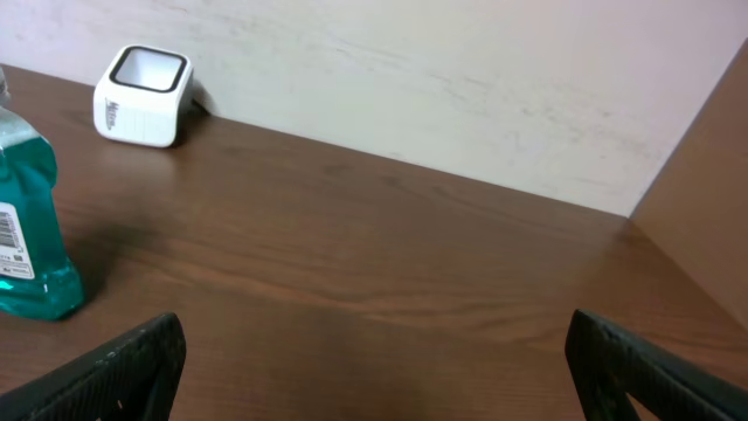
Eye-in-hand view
How much space is there between your fingertips and the bottle? Reply in plain English.
Answer:
23 centimeters.
